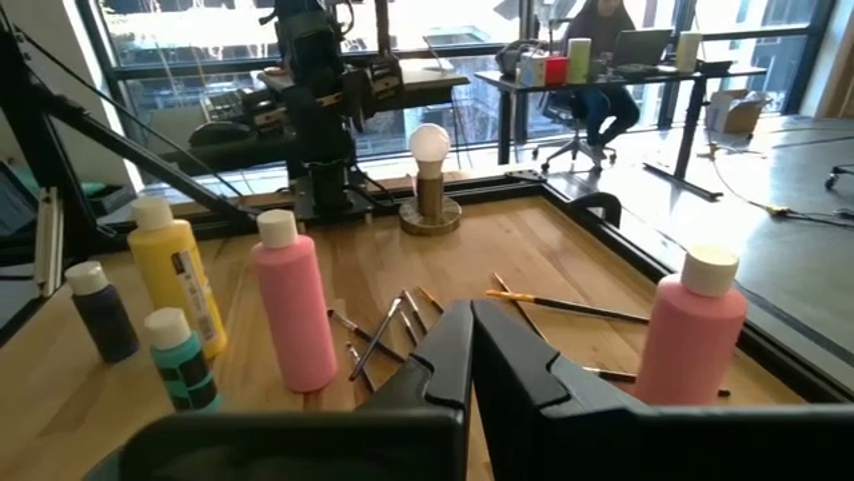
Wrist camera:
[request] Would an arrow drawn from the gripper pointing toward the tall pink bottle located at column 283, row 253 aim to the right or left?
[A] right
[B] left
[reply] [B]
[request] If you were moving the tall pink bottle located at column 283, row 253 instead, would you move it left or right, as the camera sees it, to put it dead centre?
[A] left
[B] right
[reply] [B]
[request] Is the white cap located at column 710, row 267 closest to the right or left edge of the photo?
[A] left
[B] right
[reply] [B]
